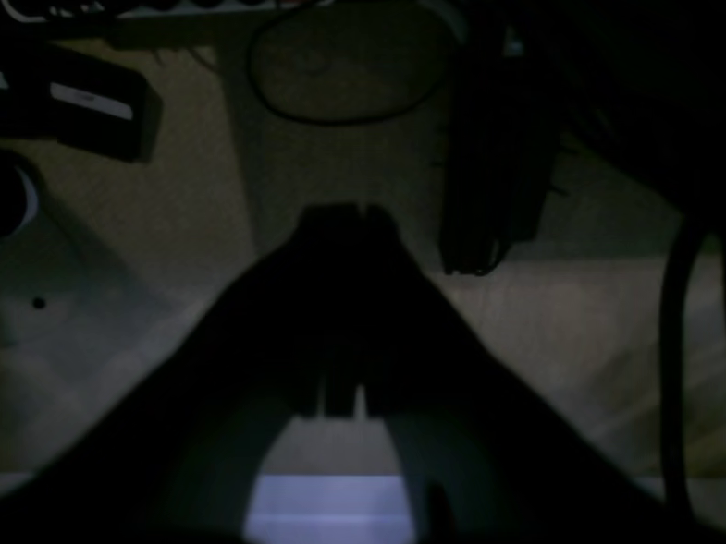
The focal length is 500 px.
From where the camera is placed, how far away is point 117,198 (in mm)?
628

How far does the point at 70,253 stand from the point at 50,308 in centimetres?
13.5

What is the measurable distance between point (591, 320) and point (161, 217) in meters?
0.635

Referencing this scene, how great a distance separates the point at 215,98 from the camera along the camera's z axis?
1.787 feet

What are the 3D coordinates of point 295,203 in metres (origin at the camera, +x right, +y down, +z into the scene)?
(-0.086, -0.087, 0.630)

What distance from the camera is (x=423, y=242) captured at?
665 mm

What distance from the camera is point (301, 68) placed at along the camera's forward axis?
0.532m

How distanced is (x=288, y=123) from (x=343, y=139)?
6.5 centimetres

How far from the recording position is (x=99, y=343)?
0.806 meters

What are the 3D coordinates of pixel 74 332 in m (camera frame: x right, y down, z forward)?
(-0.471, 0.098, 0.792)

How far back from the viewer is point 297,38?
51.2 centimetres

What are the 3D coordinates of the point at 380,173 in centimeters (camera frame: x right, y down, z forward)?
(2.0, -11.8, 60.2)

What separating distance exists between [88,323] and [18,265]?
0.134 metres

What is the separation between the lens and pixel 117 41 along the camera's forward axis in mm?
502

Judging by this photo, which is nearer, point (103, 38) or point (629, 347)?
point (103, 38)

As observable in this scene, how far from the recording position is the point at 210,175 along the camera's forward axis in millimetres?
607

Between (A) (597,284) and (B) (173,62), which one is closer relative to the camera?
(B) (173,62)

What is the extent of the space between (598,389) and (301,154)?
2.118ft

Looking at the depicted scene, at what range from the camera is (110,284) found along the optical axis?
72.1 cm

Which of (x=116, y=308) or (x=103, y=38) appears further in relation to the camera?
(x=116, y=308)

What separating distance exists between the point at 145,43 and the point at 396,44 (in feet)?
0.848
